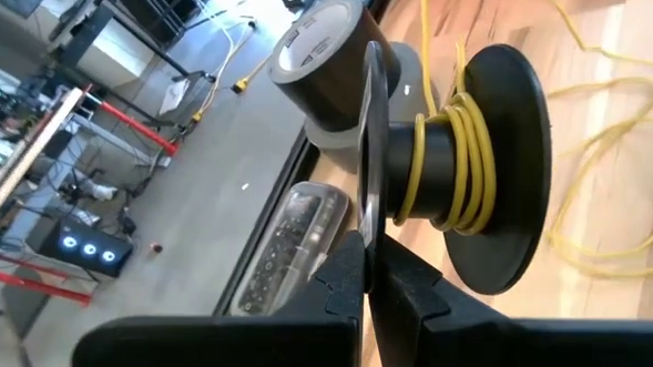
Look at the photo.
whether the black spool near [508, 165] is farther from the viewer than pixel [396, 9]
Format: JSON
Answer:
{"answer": false}
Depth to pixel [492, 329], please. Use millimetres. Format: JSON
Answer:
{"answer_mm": 37}
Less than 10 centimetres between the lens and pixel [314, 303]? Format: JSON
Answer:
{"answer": true}
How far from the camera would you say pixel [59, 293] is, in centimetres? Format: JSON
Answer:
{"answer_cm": 245.0}
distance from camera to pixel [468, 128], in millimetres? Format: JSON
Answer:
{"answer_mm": 101}
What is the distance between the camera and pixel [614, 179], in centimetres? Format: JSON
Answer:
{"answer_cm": 23.6}
